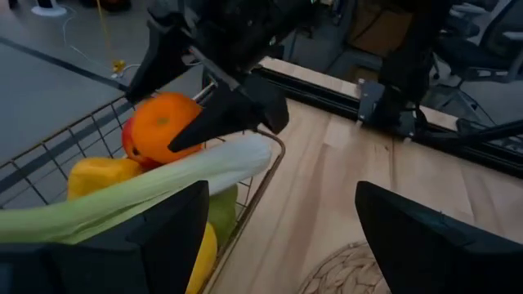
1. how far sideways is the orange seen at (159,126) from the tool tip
The side offset from the fingertips to the orange seen at (159,126) works out to 0.109 meters to the left.
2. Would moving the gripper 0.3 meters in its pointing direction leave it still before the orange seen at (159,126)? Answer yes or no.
No
